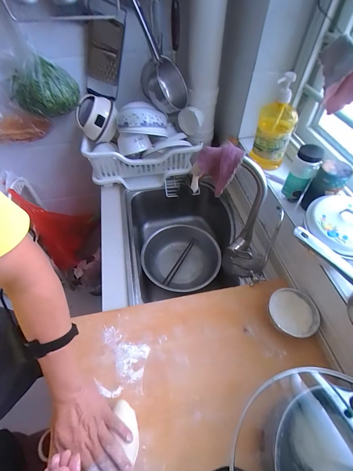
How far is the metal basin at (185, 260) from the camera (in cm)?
92.2
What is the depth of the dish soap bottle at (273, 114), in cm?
65.2
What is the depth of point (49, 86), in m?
0.70
